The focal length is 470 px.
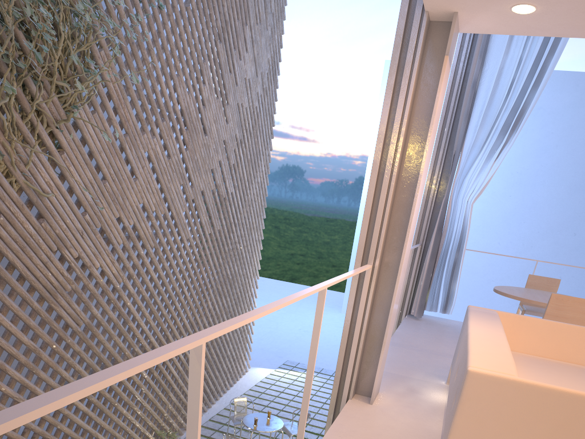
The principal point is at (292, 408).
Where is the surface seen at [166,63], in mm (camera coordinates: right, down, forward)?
(-766, -2095, 2857)

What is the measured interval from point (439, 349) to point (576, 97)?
762 centimetres

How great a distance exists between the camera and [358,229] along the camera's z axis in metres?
9.20

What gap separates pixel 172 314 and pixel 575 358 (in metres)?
2.66

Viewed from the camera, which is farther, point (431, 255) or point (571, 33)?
point (431, 255)

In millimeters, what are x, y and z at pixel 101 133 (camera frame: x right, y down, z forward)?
(-947, -1367, 2337)

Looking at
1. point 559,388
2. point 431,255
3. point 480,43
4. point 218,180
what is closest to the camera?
point 559,388

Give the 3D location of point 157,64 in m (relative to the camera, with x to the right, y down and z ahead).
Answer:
(-0.77, -1.95, 2.66)

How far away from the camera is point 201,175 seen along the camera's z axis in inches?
139

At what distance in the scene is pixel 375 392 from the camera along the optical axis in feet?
5.70

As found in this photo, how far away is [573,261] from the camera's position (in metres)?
8.22

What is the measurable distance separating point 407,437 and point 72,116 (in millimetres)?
1999

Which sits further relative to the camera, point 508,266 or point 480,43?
point 508,266

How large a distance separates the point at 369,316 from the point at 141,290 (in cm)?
188

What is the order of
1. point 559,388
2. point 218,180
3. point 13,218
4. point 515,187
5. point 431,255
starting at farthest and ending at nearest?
point 515,187
point 218,180
point 431,255
point 13,218
point 559,388

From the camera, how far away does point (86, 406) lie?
9.23 feet

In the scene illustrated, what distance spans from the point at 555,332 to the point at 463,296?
7705 mm

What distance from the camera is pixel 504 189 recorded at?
8189 millimetres

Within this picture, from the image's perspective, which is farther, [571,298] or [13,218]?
[571,298]

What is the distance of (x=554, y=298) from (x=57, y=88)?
2409mm

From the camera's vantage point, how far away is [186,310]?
12.3ft

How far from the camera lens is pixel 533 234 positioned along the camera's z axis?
8272 millimetres

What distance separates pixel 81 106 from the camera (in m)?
2.14
